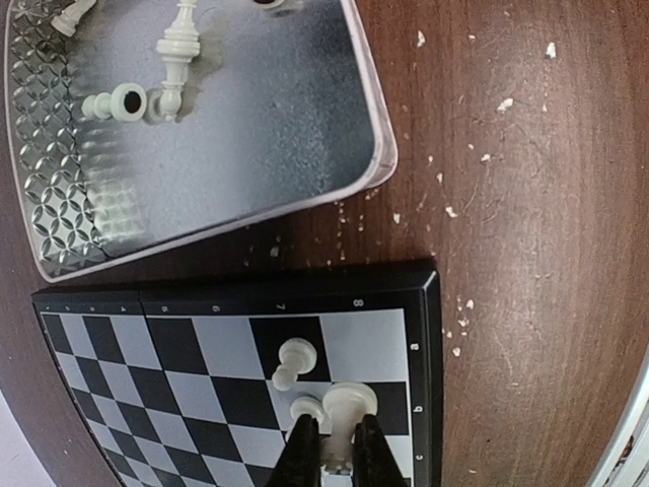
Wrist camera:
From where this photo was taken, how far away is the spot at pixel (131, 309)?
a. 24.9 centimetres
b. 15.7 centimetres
b
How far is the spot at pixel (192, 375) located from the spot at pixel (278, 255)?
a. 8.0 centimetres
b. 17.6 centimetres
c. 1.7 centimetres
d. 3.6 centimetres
a
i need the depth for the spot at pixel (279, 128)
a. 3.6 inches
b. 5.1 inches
b
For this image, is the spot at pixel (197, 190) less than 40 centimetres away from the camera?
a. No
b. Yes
b
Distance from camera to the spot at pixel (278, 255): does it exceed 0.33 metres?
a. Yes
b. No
b
